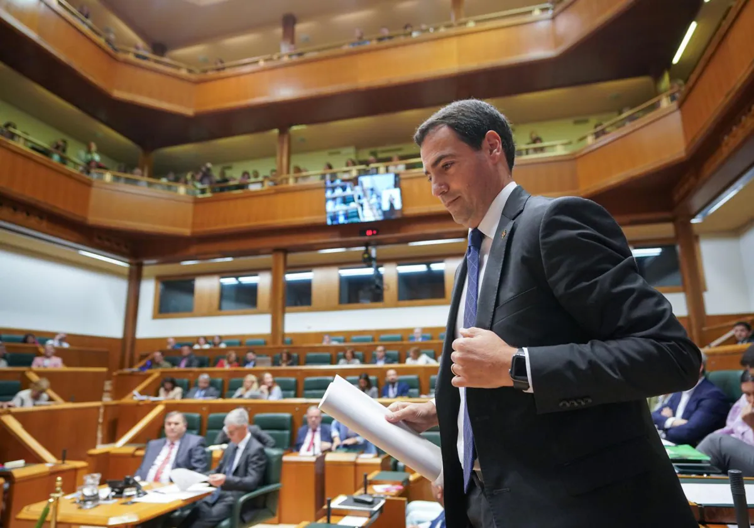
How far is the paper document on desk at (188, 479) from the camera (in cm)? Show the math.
Opposite edges: (170, 472), (206, 482)
Physical size ≈ 21.4 cm
Size in the image = sqrt((206 - 170)^2 + (482 - 472)^2) = 37 px
Focal length ≈ 490 px
Distance from the camera = focal length * physical size / size in the image = 490 * 21.4 / 37 = 283.4 cm
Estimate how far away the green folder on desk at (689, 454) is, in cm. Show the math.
Opposite edges: (668, 456), (708, 456)
Physical size ≈ 13.4 cm
Size in the image = 708 - 668 = 40 px
Distance from the camera = focal length * physical size / size in the image = 490 * 13.4 / 40 = 164.2 cm
